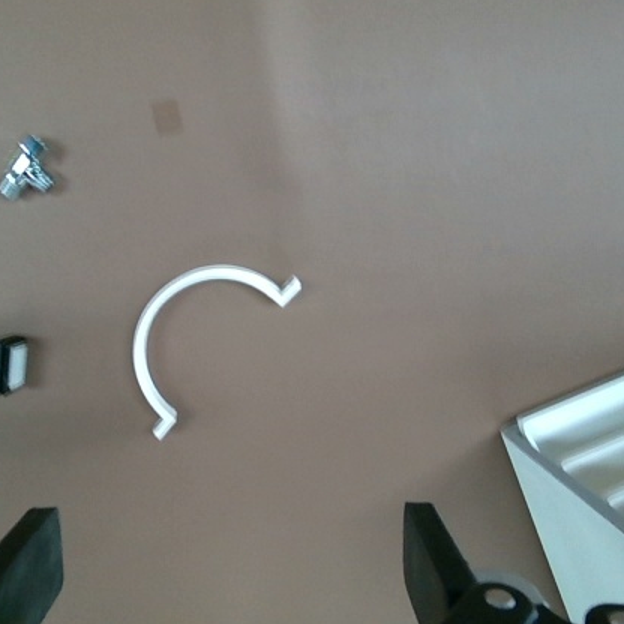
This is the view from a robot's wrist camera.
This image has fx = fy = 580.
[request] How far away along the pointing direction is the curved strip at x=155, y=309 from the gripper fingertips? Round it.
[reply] roughly 15 inches
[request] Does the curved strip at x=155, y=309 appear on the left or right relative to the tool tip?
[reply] left
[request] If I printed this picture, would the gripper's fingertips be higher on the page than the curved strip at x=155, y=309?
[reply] no
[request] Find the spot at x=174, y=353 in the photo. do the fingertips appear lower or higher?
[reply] lower
